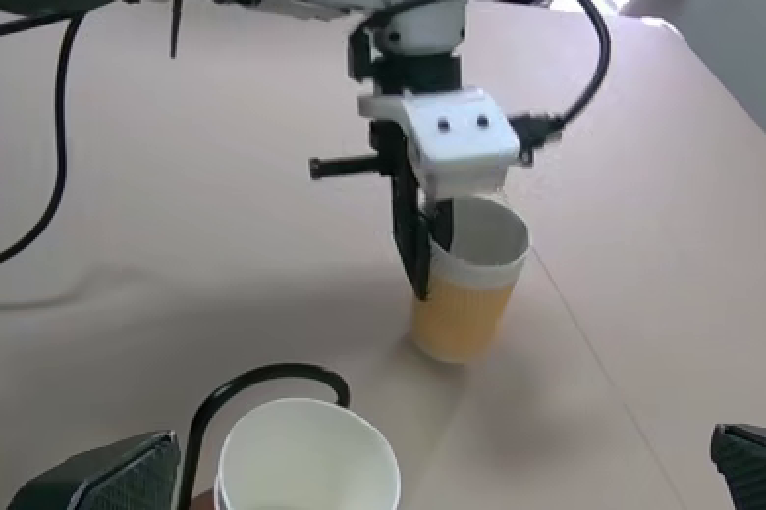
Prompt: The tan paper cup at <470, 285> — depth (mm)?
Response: 444 mm

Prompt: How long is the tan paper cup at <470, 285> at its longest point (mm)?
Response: 103 mm

